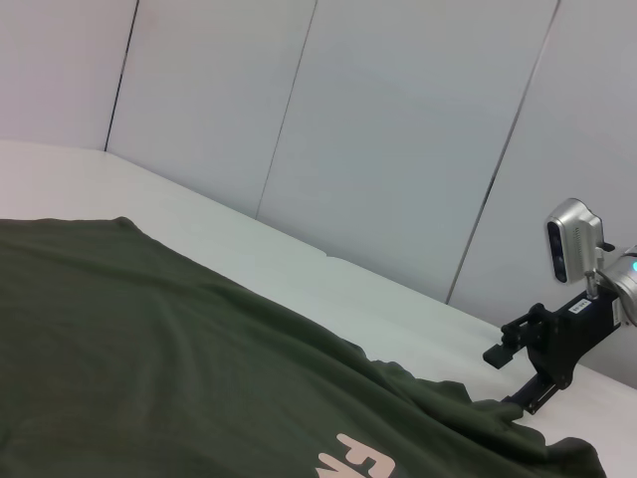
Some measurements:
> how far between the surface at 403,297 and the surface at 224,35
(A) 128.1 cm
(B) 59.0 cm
B
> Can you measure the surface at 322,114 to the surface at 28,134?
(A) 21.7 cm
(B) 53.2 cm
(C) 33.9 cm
B
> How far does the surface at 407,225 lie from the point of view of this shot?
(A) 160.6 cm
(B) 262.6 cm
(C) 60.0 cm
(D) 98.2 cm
D
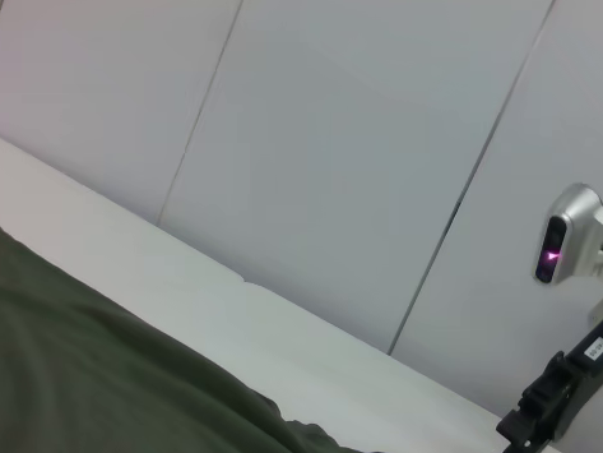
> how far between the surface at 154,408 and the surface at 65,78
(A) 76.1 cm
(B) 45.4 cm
A
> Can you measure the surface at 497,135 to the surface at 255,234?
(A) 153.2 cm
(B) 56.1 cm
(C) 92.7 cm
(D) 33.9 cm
D
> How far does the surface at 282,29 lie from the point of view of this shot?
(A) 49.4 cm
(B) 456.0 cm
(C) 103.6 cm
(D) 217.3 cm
C
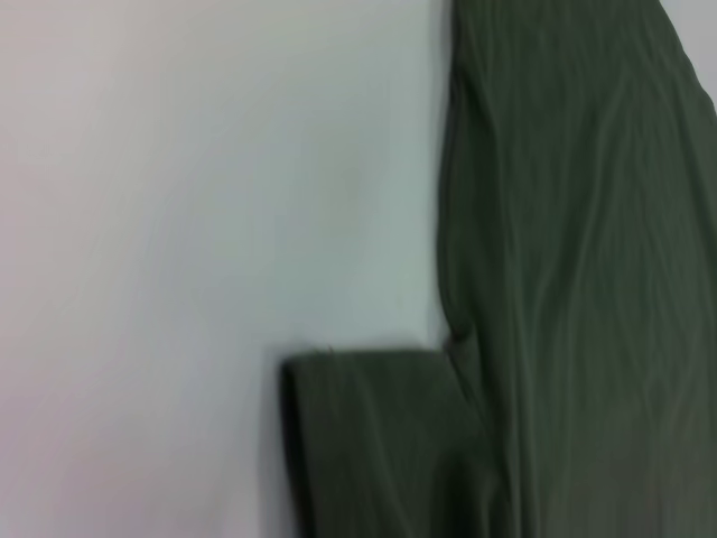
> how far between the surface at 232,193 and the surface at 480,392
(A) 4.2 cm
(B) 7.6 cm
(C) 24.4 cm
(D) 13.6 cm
D
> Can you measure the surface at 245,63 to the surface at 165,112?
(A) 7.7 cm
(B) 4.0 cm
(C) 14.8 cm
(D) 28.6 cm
B
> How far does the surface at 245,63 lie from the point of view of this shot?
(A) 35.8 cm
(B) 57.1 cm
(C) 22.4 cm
C
